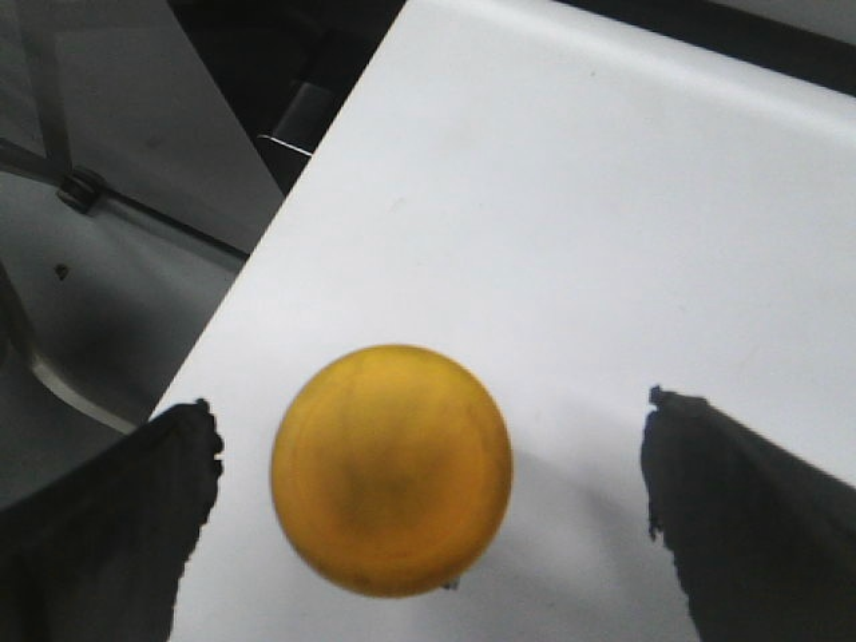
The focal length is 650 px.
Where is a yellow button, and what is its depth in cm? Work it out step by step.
Location: (391, 467)
Endpoints: (391, 345), (391, 595)
Size in the image = 595 − 345 = 250 px
True size ≈ 3.7 cm
Depth = focal length × true size / size in the image = 650 × 3.7 / 250 = 9.6 cm
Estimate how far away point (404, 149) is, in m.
0.21
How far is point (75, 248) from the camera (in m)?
1.03
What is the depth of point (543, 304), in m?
0.18
